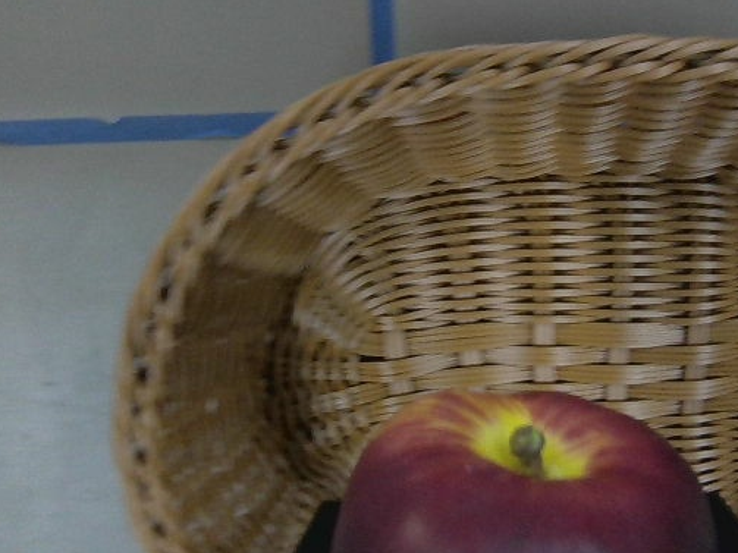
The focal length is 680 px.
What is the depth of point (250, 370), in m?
0.273
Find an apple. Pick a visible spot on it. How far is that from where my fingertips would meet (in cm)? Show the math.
Where the fingertips would meet: at (515, 522), depth ~ 16.0 cm
Apple: at (536, 511), depth ~ 13.3 cm
Forward = object depth - fingertip depth = 13.3 - 16.0 = -2.7 cm
Right of the fingertips ~ 0.2 cm
Down from the fingertips ~ -1.2 cm
Distance = sqrt(forward**2 + right**2 + down**2) = sqrt((-2.7)**2 + 0.2**2 + (-1.2)**2) = 3.0 cm
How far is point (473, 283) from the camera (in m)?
0.284
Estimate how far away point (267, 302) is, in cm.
26.9
